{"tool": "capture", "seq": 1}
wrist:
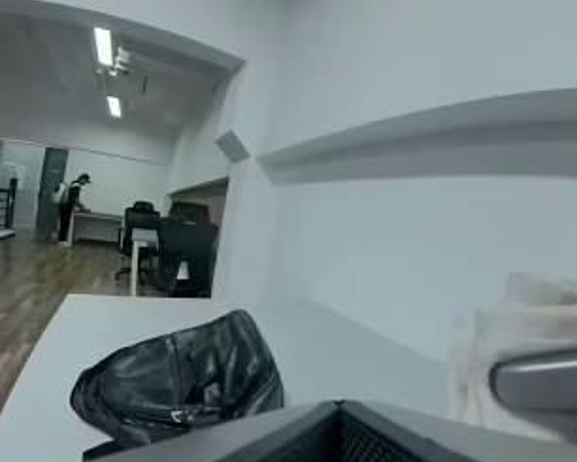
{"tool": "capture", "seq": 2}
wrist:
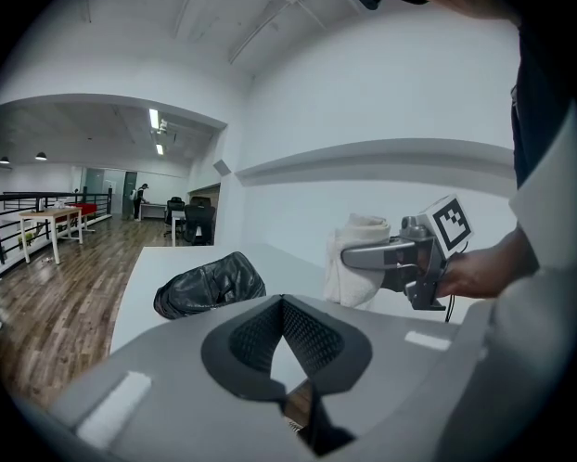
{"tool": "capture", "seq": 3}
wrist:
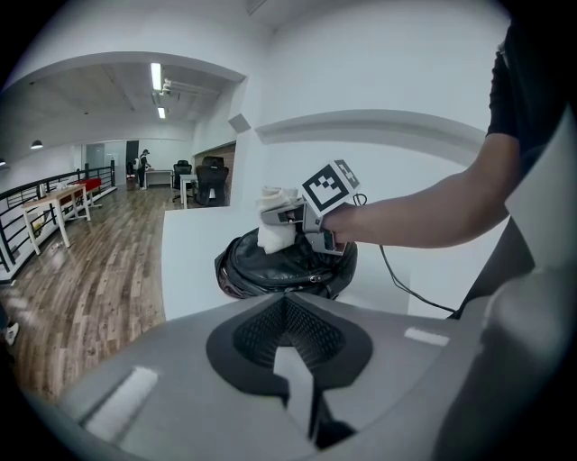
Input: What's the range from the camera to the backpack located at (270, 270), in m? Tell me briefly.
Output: Roughly 0.29m.
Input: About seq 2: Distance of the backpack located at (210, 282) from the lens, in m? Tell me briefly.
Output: Roughly 0.42m.
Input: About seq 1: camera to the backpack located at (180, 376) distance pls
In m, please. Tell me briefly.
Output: I'd estimate 0.44m.
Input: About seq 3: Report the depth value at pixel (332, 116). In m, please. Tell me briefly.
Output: Looks like 0.76m.
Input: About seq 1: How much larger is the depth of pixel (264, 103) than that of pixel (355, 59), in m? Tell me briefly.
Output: Depth difference is 0.75m.
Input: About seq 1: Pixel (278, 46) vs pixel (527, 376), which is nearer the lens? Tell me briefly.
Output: That's pixel (527, 376).
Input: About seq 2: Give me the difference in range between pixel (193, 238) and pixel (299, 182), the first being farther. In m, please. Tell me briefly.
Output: Roughly 1.00m.
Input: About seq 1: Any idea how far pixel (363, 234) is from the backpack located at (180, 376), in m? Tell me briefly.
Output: Looks like 0.86m.
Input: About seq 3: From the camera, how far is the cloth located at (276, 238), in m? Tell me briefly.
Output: Roughly 0.30m.
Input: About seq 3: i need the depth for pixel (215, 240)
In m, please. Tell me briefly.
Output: That's 0.44m.
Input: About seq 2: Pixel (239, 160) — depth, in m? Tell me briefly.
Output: About 1.52m from the camera.
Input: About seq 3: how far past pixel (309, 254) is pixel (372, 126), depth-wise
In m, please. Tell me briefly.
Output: 0.33m more distance.
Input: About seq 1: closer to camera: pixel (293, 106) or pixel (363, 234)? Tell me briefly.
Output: Pixel (363, 234) is in front.
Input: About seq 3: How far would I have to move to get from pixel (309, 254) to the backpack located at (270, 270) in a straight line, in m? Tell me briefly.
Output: roughly 0.11m
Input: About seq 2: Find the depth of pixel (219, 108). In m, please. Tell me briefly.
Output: 1.32m, roughly.
